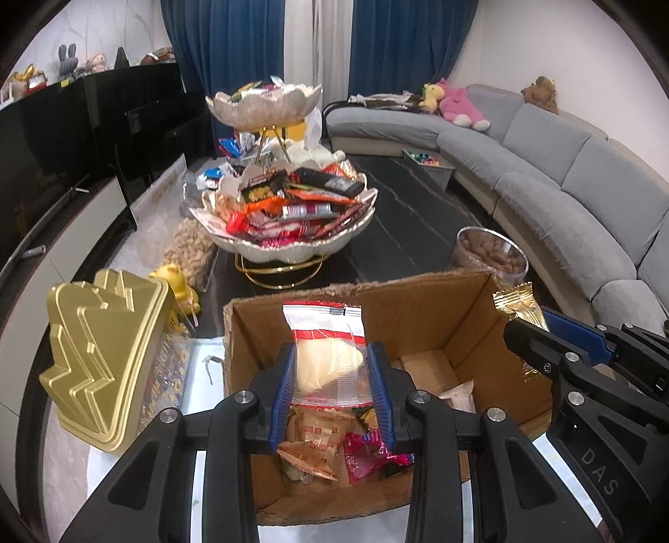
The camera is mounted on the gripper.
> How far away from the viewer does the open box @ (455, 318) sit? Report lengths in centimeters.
around 25 cm
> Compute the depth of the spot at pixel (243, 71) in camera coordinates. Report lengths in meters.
around 1.54 m
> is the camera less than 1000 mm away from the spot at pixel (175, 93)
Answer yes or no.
no
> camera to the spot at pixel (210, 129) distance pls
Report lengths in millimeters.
around 1839 mm
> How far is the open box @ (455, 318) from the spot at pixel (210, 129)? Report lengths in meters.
around 2.47 m
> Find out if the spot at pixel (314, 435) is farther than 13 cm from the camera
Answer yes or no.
yes
